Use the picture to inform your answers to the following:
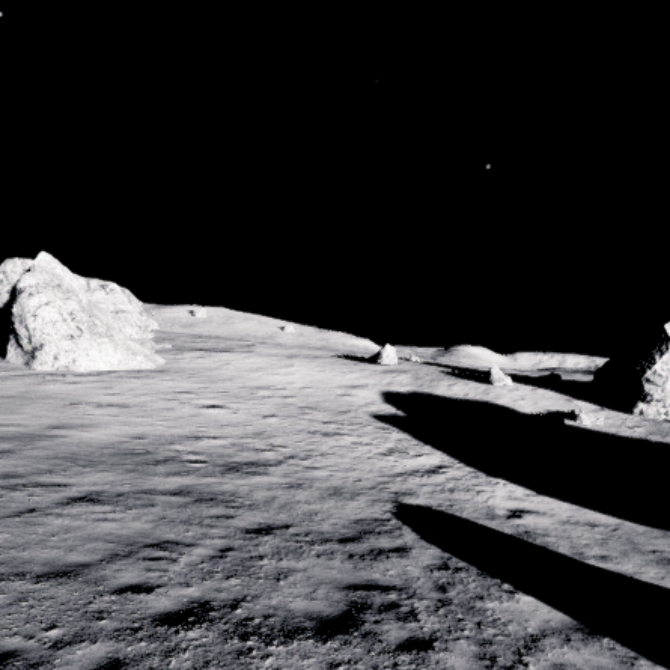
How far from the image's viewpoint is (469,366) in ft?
158

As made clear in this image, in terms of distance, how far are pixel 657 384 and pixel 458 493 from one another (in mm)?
21999

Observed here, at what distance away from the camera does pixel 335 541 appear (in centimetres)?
1033

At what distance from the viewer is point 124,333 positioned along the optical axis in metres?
38.3

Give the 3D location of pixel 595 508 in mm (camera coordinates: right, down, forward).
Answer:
(9634, 6481, 17265)

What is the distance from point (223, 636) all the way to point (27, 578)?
3056mm

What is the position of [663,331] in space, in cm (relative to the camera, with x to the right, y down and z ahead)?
(2132, 0, 3152)

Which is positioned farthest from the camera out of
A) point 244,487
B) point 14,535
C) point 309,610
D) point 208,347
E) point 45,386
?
point 208,347

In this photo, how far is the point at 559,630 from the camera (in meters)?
7.49

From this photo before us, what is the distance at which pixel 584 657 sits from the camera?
668cm

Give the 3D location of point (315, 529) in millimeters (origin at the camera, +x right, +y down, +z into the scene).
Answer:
(-466, 4639, 10975)

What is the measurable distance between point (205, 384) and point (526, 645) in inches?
976

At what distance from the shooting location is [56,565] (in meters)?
7.11

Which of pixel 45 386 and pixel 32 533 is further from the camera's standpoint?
pixel 45 386

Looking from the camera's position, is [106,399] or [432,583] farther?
[106,399]

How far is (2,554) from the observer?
7242 mm

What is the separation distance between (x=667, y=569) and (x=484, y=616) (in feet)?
23.3

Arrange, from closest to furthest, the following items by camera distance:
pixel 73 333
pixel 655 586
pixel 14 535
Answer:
1. pixel 14 535
2. pixel 655 586
3. pixel 73 333

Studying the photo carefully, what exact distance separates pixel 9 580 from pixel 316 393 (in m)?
24.4

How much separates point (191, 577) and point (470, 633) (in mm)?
4465

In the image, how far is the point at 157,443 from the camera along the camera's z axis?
16.9 metres

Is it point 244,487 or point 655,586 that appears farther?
point 244,487

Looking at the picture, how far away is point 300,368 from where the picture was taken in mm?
36285
